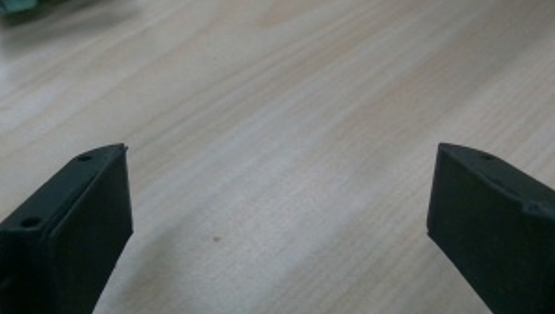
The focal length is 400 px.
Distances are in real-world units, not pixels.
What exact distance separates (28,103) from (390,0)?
5.87 inches

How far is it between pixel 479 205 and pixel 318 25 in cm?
10.6

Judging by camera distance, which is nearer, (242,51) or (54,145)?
(54,145)

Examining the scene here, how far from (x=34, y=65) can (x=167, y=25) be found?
0.05 meters

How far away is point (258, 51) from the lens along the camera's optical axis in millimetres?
154

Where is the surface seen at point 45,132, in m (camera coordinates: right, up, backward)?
(-0.078, 0.008, -0.130)

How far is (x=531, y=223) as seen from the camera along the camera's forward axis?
0.228ft

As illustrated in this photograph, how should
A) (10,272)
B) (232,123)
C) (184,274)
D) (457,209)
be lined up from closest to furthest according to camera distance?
(10,272) → (457,209) → (184,274) → (232,123)

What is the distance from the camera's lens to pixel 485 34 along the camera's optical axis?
0.17 meters

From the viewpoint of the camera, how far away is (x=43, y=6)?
159 mm

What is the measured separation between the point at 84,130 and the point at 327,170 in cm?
8.2

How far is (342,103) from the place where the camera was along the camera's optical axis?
0.14m

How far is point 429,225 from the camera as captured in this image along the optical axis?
0.371 ft

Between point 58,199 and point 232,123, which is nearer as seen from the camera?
point 58,199

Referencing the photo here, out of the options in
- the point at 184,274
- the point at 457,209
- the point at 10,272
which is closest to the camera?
the point at 10,272

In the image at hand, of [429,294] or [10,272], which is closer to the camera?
[10,272]

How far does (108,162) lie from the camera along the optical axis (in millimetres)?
82

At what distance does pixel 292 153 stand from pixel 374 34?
0.215 ft

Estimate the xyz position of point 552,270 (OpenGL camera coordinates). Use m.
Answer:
(0.043, -0.018, -0.067)

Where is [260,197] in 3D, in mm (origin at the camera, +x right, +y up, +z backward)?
(-5, -12, -125)

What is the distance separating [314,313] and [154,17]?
12.6 cm

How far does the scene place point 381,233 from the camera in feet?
0.40

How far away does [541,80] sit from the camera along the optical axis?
0.15m
